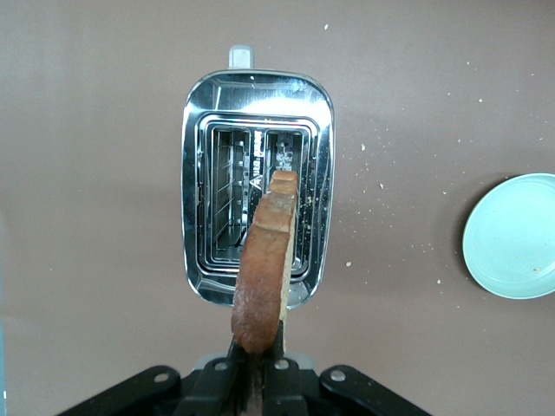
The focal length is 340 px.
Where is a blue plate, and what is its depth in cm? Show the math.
Position in the image: (509, 230)
Endpoints: (509, 180), (509, 297)
Span in the image = 297 − 180 = 117 px
Real span ≈ 18.8 cm
Depth = focal length × real span ÷ span in the image = 340 × 18.8 ÷ 117 = 54.6 cm
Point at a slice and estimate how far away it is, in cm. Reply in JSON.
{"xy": [261, 295], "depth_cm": 12.8}
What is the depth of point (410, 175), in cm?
51.1
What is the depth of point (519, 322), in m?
0.557
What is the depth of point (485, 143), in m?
0.499
